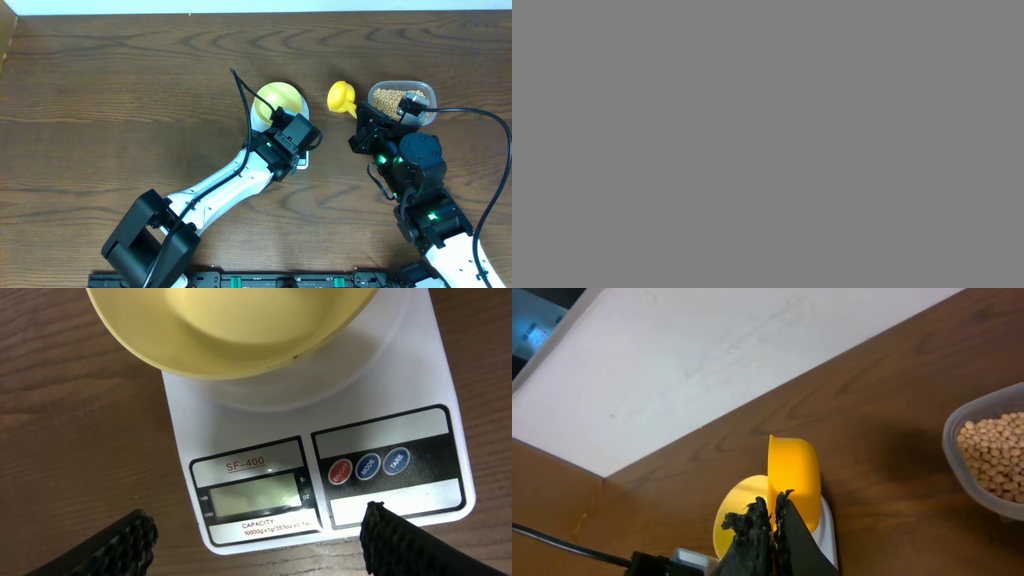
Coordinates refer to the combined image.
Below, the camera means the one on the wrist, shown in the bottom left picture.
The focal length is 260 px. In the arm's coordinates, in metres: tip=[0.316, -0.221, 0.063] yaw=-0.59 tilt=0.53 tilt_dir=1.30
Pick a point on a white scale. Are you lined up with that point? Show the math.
White scale: pixel (384, 393)
Spot straight below the gripper: (272, 495)
Offset right in the image ≈ 0.059 m
Offset up in the image ≈ 0.056 m
Image right, in the arm's axes = (cos(yaw), sin(yaw)) = (cos(-0.59), sin(-0.59)) = (0.831, -0.556)
Image up, in the arm's axes = (-sin(yaw), cos(yaw)) = (0.556, 0.831)
Move = offset right × image right + offset up × image up = 0.059 × (0.831, -0.556) + 0.056 × (0.556, 0.831) = (0.080, 0.014) m
Goal = tip + move = (0.316, -0.221) + (0.080, 0.014) = (0.396, -0.207) m
Length of the move = √(0.080² + 0.014²) = 0.081 m
Lined up (within 0.02 m)? 0.081 ≥ 0.02, so no
